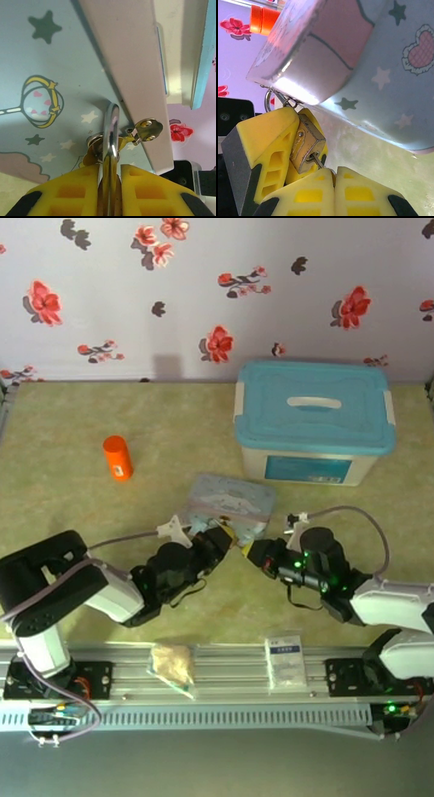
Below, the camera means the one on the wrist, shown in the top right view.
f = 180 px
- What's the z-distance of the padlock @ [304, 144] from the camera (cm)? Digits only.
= 10.7
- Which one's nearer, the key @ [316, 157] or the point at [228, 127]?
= key @ [316, 157]
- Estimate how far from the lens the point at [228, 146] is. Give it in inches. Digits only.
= 4.9
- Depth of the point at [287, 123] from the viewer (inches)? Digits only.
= 4.2
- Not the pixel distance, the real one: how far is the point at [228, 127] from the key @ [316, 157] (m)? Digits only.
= 0.105
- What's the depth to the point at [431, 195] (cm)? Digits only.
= 12.3
